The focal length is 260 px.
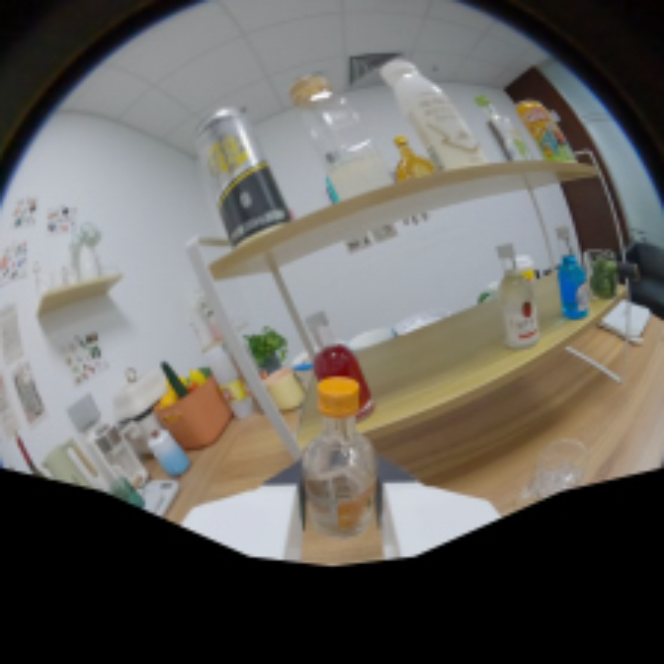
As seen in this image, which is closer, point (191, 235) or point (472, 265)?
point (191, 235)

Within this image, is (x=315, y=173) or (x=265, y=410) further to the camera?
(x=315, y=173)

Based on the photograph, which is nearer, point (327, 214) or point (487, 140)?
point (327, 214)

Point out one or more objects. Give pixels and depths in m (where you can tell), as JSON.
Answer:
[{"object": "wooden shelf", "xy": [446, 191]}, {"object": "blue bottle", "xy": [573, 286]}, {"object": "black-and-yellow canister", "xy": [241, 179], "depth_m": 0.163}, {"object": "glass jar", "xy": [342, 140]}, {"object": "red-labelled bottle", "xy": [520, 312], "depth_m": 0.187}, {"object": "clear bottle", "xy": [339, 472]}]

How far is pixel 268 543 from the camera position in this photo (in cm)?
5.3

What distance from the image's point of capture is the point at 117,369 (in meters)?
0.695

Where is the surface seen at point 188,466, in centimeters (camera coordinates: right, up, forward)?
(-36.2, -33.5, 51.3)

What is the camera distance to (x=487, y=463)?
0.260 meters

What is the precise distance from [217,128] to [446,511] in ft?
0.921

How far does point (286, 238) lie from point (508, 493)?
13.54 inches

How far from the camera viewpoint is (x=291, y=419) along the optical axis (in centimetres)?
60.3

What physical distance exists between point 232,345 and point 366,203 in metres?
0.138

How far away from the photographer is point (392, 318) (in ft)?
6.694

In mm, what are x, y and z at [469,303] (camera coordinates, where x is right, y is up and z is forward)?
(1167, 254, 1971)

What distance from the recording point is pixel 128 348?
0.788 m

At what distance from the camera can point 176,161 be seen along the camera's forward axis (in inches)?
55.89

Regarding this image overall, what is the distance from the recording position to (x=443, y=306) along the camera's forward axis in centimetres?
199.2

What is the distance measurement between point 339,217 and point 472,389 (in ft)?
0.553
